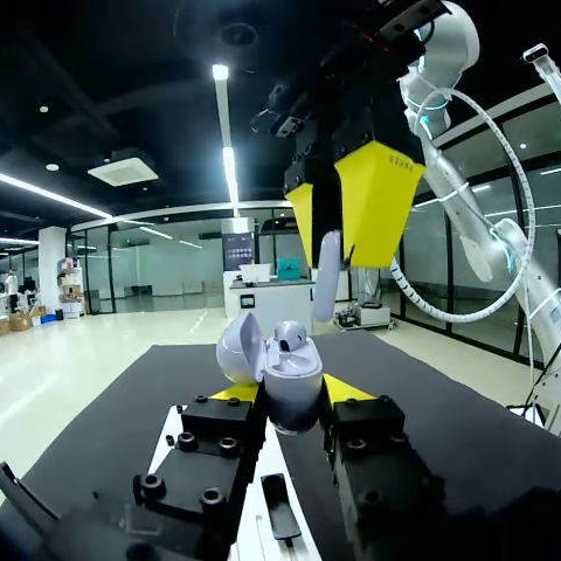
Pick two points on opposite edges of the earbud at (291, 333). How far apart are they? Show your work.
Actual size: about 1.4 cm
Edges: (291, 320), (291, 351)
Size in the image = 351 - 320 = 31 px
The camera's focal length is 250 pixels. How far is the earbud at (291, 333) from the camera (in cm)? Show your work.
Depth = focal length * actual size / size in the image = 250 * 1.4 / 31 = 11.3 cm
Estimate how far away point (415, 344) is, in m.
2.525
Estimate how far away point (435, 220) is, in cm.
282.7
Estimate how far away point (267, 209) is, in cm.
481.1
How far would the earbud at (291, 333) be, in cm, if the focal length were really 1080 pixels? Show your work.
Depth = focal length * actual size / size in the image = 1080 * 1.4 / 31 = 48.8 cm
